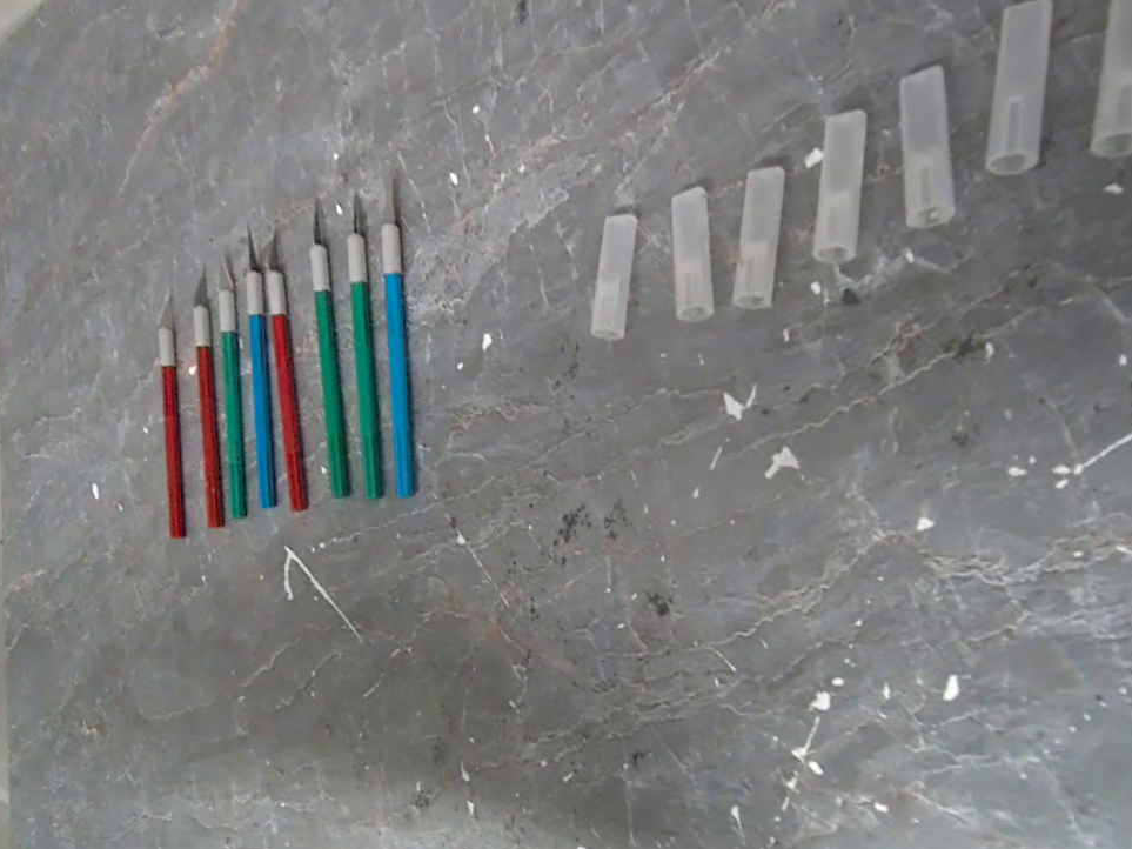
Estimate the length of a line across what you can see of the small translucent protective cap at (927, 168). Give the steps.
True size ≈ 4.4 cm
Opposite edges: (921, 70), (931, 226)
Size in the image = sqrt((931 - 921)^2 + (226 - 70)^2) = 156 px
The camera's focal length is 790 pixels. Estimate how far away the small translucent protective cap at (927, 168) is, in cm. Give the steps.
Distance from the camera = focal length * true size / size in the image = 790 * 4.4 / 156 = 22.3 cm
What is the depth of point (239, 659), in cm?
42.9
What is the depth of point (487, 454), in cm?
32.9
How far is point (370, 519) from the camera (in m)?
0.370
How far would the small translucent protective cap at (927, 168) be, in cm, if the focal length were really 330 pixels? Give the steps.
Distance from the camera = focal length * true size / size in the image = 330 * 4.4 / 156 = 9.3 cm
